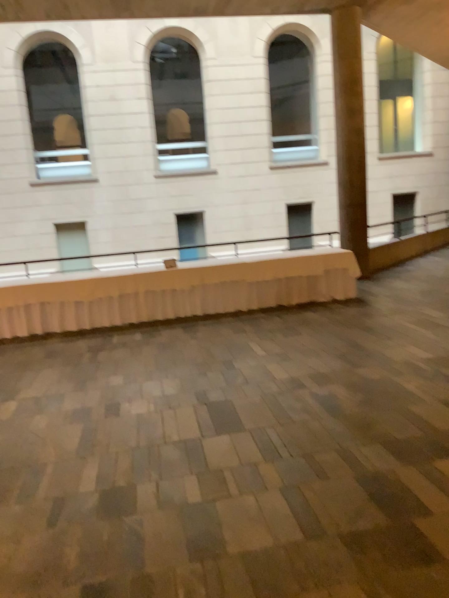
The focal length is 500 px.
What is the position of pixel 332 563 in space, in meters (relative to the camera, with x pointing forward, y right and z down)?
(2.14, 0.47, 1.17)

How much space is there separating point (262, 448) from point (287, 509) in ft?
2.24

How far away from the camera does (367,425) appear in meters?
3.43

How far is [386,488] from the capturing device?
2666 millimetres

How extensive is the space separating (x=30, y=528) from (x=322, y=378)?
2.67m

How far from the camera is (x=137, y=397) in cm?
433

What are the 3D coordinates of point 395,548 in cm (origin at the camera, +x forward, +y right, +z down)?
(219, 76, 113)

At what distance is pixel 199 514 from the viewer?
257cm

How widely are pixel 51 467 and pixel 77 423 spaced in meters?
0.68

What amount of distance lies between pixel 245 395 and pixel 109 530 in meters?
1.88

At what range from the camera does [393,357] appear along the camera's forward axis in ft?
15.7

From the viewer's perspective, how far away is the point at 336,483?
2.75 meters

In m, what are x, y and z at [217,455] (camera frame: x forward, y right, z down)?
(3.19, -0.04, 1.05)

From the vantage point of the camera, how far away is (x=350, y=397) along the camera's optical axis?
3.94 m

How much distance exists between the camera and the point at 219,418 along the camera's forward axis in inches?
148

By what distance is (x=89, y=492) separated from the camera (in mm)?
2877
